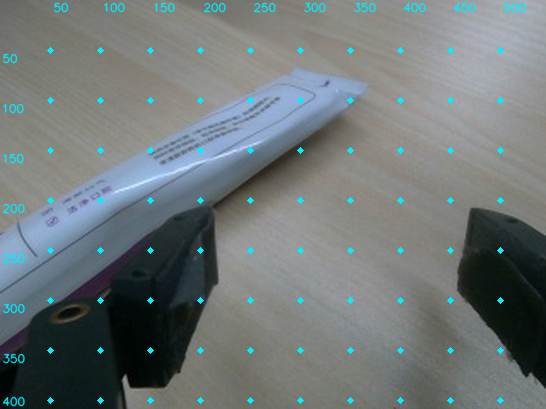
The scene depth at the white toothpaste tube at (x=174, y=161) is 124 millimetres.
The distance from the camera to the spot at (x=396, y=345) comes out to 114 millimetres.
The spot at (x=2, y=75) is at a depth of 199 millimetres.
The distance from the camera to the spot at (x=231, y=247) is 138 millimetres.
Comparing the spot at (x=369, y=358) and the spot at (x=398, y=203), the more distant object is the spot at (x=398, y=203).
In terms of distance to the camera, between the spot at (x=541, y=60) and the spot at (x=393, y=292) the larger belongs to the spot at (x=541, y=60).
